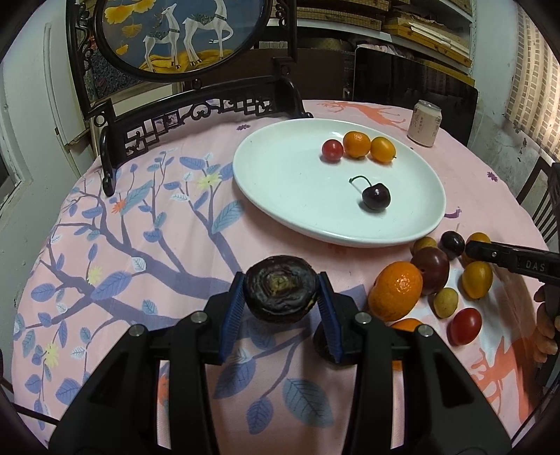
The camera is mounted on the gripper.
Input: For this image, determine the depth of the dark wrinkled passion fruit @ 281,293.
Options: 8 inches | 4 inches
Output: 4 inches
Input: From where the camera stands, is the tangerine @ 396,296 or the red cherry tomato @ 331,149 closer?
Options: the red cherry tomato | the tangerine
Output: the tangerine
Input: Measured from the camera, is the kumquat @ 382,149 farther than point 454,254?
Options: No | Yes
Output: Yes
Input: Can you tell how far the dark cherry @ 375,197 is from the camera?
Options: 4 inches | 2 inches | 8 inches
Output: 8 inches
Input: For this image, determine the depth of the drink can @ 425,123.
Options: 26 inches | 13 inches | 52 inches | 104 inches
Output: 13 inches
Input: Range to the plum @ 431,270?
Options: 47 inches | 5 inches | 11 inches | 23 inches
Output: 5 inches
